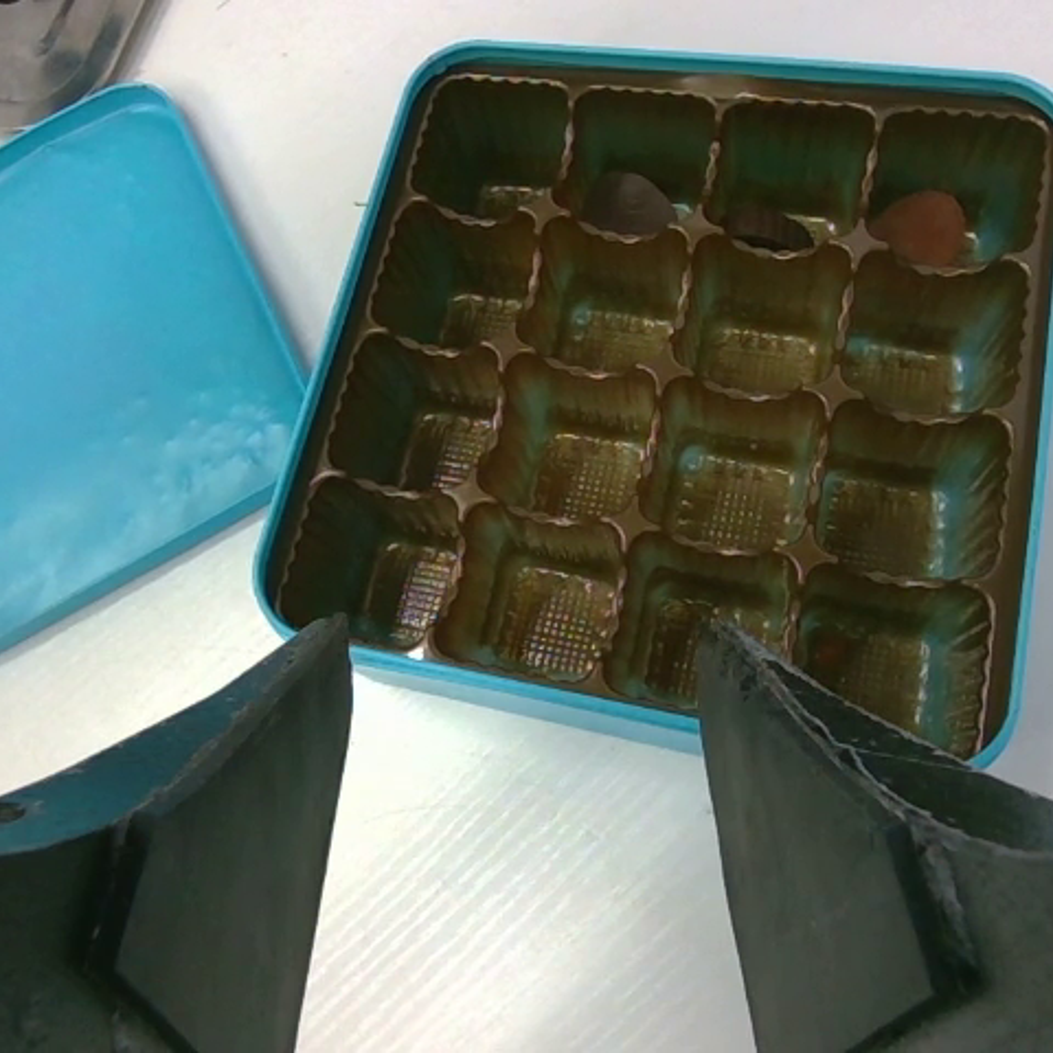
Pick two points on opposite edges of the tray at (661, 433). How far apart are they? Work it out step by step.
Physical size ≈ 18.0 cm
Opposite edges: (325, 350), (1048, 423)
Size in pixels = √((1048 − 325)² + (423 − 350)²) = 727 px
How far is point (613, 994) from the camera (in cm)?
25.1
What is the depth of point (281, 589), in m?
0.237
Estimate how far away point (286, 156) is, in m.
0.349
